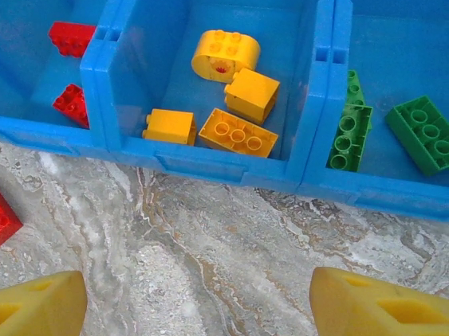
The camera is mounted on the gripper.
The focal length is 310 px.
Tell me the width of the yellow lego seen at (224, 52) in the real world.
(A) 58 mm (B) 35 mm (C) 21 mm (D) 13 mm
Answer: (A)
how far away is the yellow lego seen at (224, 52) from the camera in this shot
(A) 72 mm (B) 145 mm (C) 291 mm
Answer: (C)
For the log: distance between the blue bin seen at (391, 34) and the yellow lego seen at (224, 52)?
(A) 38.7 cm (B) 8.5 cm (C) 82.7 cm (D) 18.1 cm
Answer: (D)
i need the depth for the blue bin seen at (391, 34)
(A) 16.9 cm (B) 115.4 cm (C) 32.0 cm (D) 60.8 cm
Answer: (C)
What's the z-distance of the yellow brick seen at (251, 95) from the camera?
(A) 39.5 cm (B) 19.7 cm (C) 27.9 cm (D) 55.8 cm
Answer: (C)
